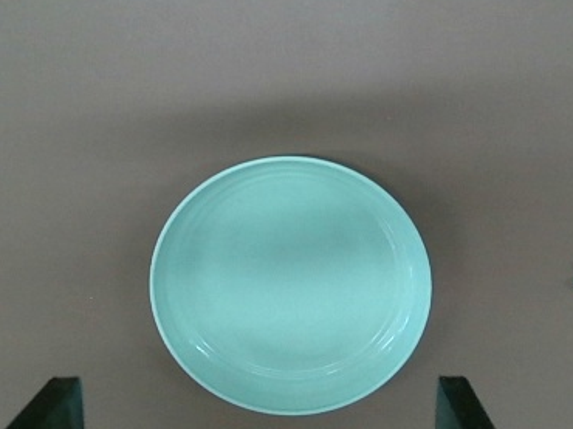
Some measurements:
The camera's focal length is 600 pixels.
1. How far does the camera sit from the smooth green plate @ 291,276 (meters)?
0.440 m.
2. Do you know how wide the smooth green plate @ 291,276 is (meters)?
0.195 m.
